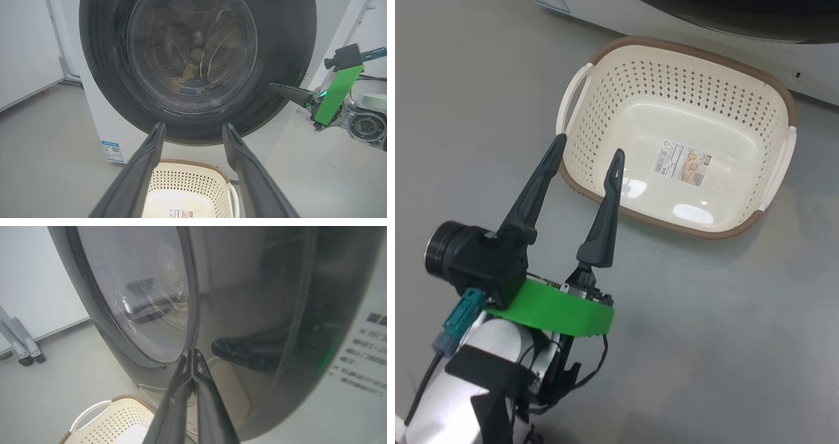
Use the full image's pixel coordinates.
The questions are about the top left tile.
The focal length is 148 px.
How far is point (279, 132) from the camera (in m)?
0.426
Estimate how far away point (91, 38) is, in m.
0.302
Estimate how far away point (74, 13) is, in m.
0.313
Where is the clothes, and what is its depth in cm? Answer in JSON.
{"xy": [185, 77], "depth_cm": 41.9}
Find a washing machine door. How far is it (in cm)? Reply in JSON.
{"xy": [106, 75], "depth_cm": 35.4}
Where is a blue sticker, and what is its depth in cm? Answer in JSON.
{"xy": [112, 151], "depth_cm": 55.9}
